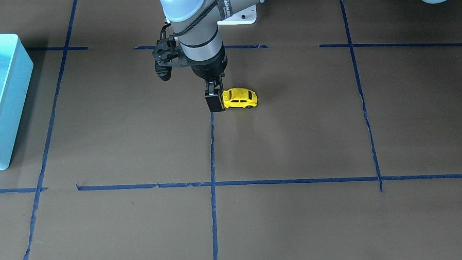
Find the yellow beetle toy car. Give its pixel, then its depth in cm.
(232, 97), 89.4 cm
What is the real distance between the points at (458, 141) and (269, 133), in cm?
48.6
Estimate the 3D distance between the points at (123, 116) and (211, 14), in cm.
43.5
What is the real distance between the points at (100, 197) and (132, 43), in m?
0.438
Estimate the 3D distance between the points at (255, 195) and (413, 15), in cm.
74.9
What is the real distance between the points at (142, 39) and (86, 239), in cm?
55.2
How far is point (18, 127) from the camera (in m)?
0.865
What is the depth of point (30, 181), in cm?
81.6
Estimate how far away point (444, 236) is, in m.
0.809
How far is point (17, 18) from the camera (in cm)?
101.0
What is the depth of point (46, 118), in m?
0.883
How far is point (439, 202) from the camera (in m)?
0.843
